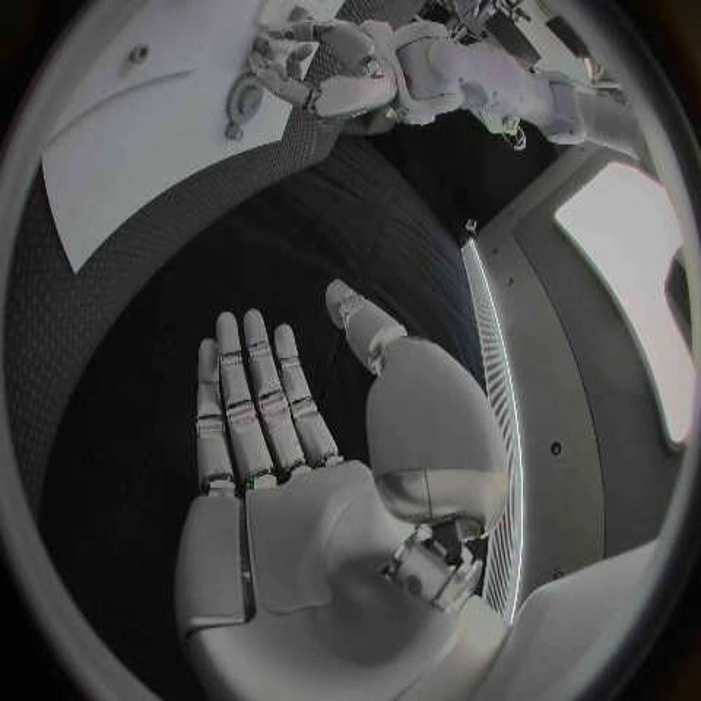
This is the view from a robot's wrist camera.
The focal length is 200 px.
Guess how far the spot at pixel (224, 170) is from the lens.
~21.6 centimeters
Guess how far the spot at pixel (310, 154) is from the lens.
~47.2 centimeters
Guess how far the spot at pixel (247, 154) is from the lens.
~24.1 centimeters
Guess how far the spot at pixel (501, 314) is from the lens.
~160.2 centimeters
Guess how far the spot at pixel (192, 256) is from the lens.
~23.7 centimeters
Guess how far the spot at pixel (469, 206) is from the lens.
~218.5 centimeters
